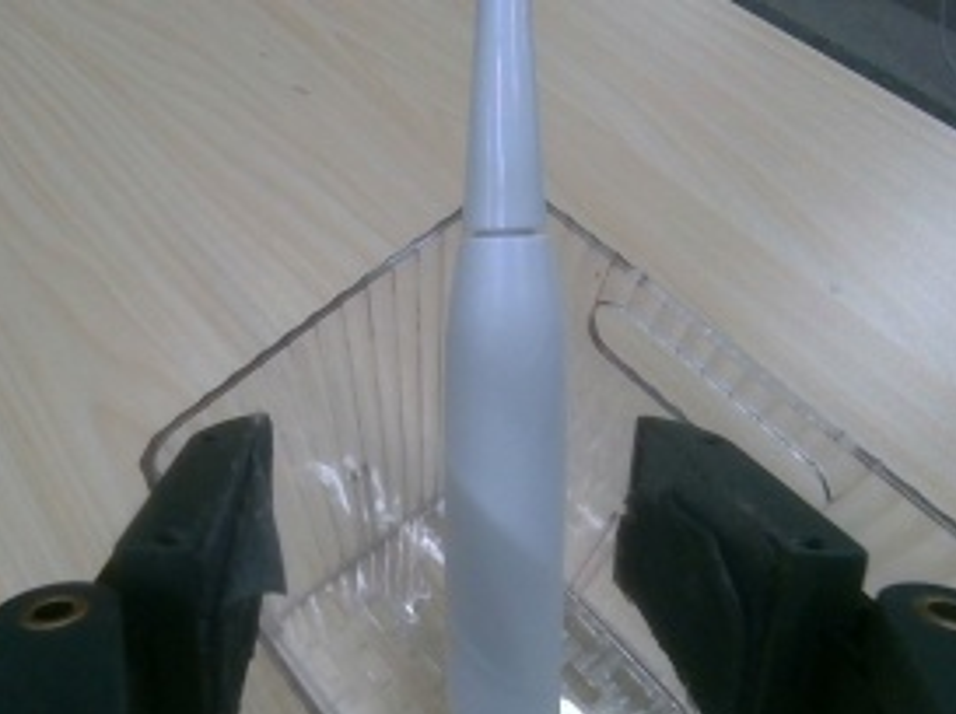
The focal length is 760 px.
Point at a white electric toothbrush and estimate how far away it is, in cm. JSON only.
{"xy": [509, 369], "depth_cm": 13.5}
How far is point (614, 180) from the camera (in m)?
0.320
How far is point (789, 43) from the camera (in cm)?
36.7
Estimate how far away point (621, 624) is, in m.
0.220
